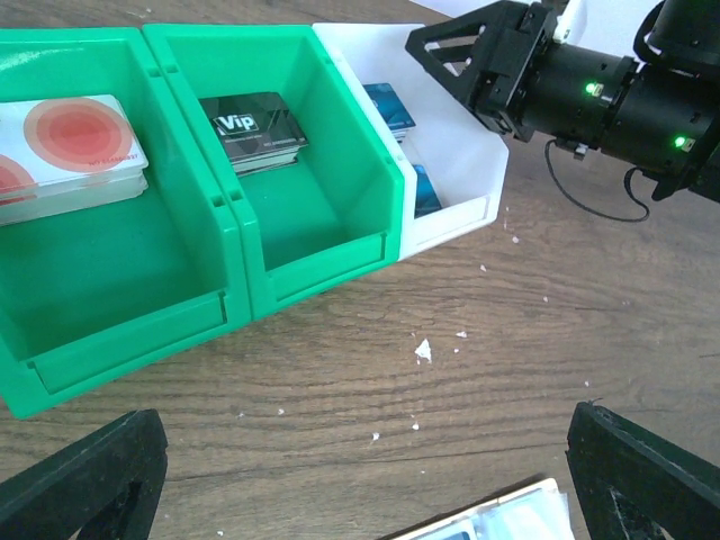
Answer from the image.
Question: Would a hand coming straight in from the right edge of the frame pass the blue credit card at pixel [384, 96]'s horizontal position before reaching the dark VIP card at pixel [253, 124]'s?
Answer: yes

Question: Tap the dark VIP card at pixel [253, 124] on its left side, camera view. Does the dark VIP card at pixel [253, 124] end up closer or farther, relative to the blue credit card at pixel [384, 96]?
Answer: closer

Question: If a marble started at the green bin at pixel [114, 287] and rolled straight toward the left edge of the photo, would it cross the photo's centre line?
Answer: no

Question: Of the left or right border of the picture, which does the green bin at pixel [114, 287] sit nearer to?
Answer: left

